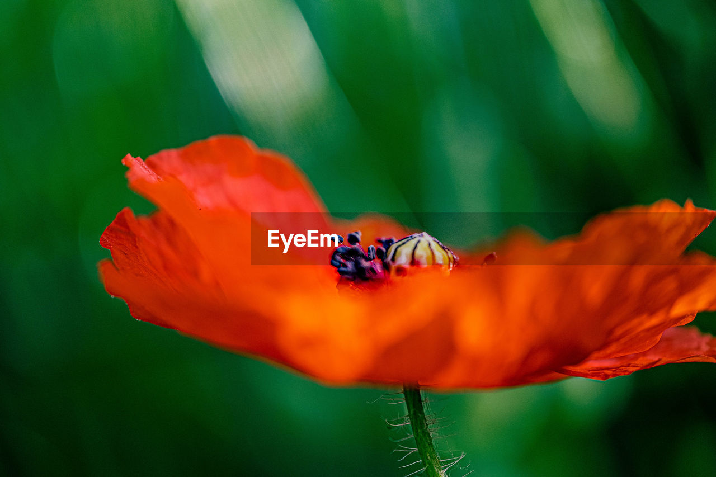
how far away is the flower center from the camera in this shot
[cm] I'd say 11.3 centimeters.
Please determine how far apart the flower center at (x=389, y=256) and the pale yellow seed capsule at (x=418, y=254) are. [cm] Approximately 0.4 centimeters.
